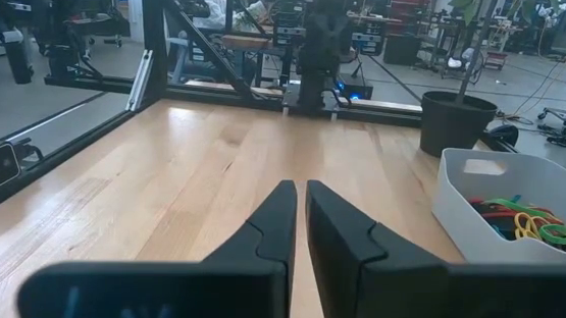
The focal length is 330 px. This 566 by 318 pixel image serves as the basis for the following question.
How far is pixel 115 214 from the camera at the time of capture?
0.364m

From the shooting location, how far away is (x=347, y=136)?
2.210 ft

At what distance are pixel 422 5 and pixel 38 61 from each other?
3.817m

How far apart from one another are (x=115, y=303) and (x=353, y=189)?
46.1 centimetres

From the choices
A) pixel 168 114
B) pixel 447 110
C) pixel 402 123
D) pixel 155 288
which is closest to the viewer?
pixel 155 288

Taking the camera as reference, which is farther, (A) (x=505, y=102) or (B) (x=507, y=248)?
(A) (x=505, y=102)

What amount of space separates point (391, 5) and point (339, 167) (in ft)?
12.084

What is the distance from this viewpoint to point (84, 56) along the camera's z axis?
2.505ft

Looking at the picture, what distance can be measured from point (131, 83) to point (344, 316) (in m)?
0.834

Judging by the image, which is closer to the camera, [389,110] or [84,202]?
[84,202]

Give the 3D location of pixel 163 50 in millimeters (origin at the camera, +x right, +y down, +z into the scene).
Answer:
(-267, -243, 719)

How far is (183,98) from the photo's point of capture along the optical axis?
30.42 inches

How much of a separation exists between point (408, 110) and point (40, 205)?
0.738m

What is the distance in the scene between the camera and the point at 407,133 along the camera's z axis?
725 millimetres

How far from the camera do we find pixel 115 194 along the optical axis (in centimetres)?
39.9

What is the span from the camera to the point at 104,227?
34.1 centimetres

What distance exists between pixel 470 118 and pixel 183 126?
0.513m

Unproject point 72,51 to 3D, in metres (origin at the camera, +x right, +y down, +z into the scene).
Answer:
(-0.488, -0.250, 0.733)

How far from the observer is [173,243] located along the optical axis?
1.100ft

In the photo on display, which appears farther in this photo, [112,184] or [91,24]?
[91,24]

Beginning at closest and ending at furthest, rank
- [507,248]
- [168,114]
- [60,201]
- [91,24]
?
[507,248], [60,201], [168,114], [91,24]

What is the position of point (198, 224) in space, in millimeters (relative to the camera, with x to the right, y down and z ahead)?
(-94, 73, 365)

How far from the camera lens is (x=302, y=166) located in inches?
20.75
